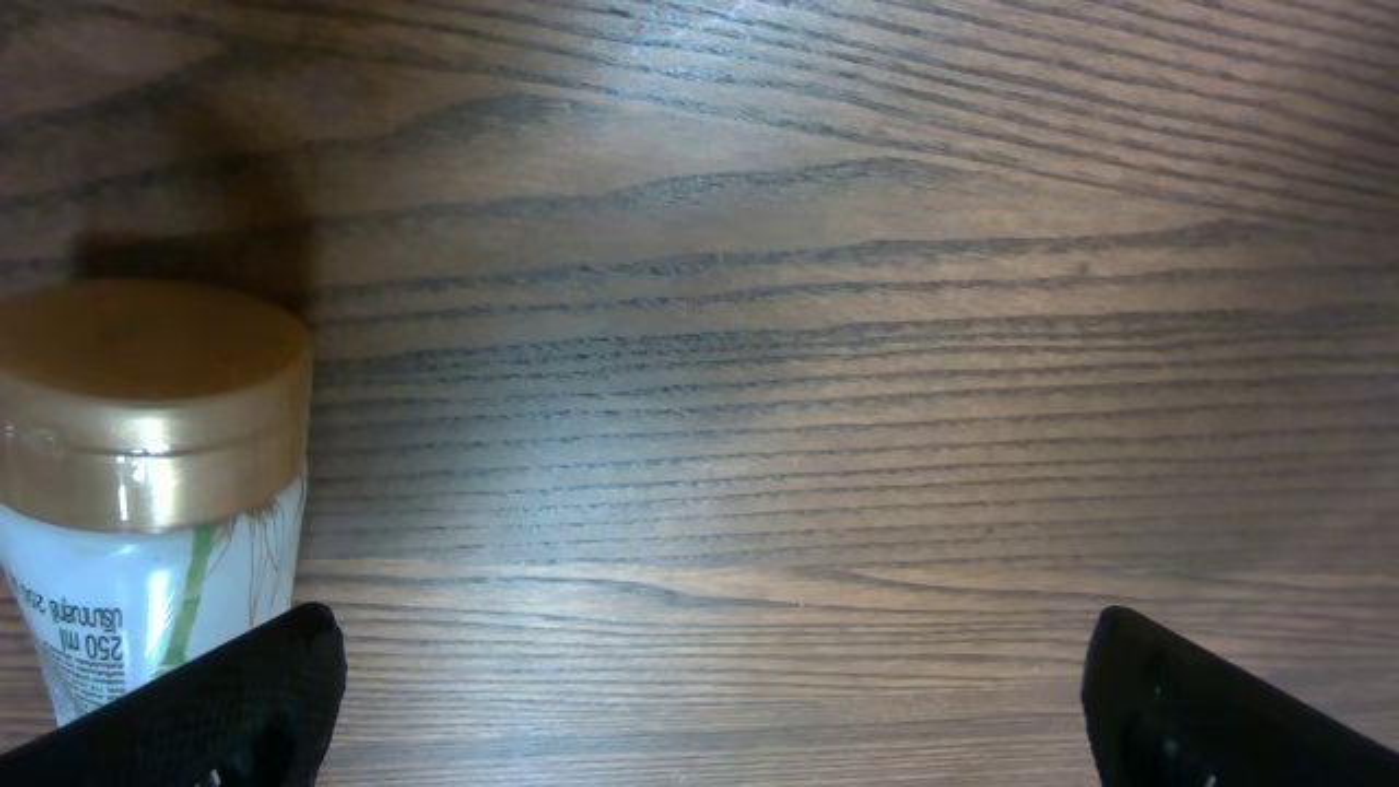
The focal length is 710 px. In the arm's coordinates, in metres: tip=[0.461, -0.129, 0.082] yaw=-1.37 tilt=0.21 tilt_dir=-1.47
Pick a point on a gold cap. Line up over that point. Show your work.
Gold cap: at (154, 368)
Going straight down, the gripper lands at: (625, 369)
Offset right in the picture ≈ -0.081 m
Offset up in the picture ≈ 0.025 m
Picture right, in the arm's axes = (cos(yaw), sin(yaw)) = (cos(-1.37), sin(-1.37)) = (0.199, -0.980)
Picture up, in the arm's axes = (-sin(yaw), cos(yaw)) = (0.980, 0.199)
Move = offset right × picture right + offset up × picture up = -0.081 × (0.199, -0.980) + 0.025 × (0.980, 0.199) = (0.008, 0.084) m
Goal = tip + move = (0.461, -0.129) + (0.008, 0.084) = (0.469, -0.045) m
Distance to move = √(0.008² + 0.084²) = 0.084 m
Lined up before moving (within 0.02 m)? 0.084 ≥ 0.02, so no
